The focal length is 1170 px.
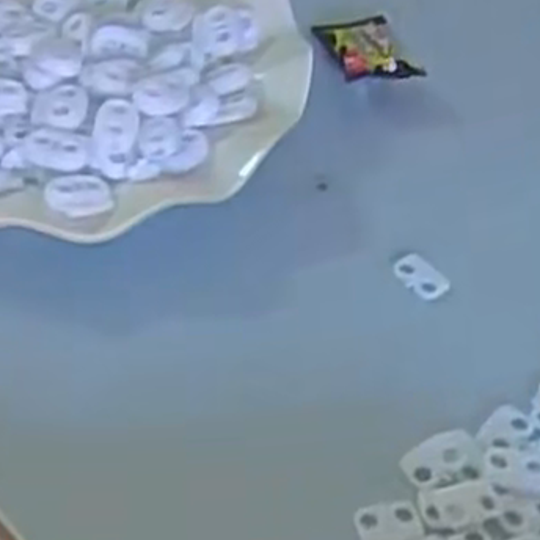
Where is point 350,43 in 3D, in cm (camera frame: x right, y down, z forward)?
(3.2, -8.9, 45.9)

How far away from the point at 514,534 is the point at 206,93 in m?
0.18

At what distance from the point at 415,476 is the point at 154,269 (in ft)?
0.34

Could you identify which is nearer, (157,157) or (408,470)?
(408,470)

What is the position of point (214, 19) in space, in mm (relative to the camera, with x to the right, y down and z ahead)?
(-21, -96, 443)

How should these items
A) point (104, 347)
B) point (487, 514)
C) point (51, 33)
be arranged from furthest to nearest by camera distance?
point (51, 33)
point (104, 347)
point (487, 514)

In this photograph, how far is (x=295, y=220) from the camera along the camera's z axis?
39.9 cm

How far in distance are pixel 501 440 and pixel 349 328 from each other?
0.06 m

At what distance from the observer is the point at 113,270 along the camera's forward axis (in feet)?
1.22

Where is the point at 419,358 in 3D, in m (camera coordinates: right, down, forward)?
(0.047, 0.028, 0.375)

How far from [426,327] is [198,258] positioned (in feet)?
0.25

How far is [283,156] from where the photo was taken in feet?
1.35

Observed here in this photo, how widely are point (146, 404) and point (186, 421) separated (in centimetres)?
1.4

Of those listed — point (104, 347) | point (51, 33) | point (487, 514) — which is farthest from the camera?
point (51, 33)

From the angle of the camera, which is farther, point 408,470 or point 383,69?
point 383,69

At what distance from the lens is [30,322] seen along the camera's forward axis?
374 millimetres

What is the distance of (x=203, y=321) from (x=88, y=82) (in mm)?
99

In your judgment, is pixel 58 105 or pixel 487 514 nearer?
pixel 487 514

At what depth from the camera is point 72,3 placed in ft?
1.45

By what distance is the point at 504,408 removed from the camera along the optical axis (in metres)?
0.36

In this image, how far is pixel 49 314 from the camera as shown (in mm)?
373

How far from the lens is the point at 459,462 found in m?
0.34

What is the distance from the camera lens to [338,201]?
1.370ft
